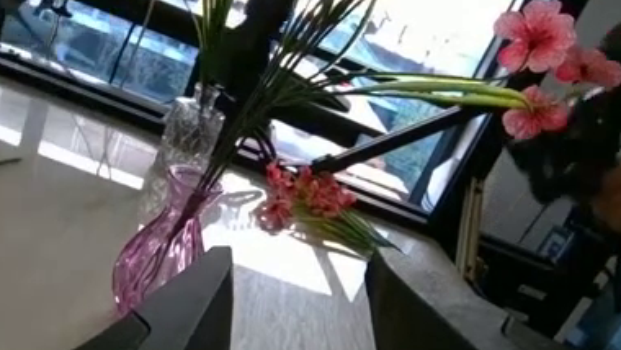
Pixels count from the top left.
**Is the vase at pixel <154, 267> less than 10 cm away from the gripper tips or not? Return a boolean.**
false

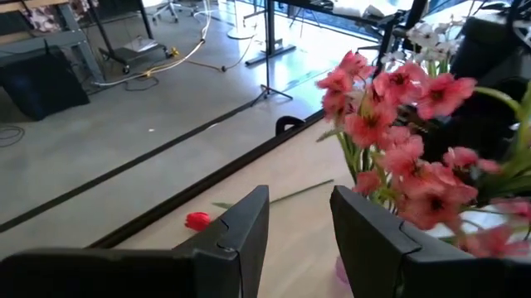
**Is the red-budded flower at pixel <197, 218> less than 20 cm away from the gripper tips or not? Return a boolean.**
false

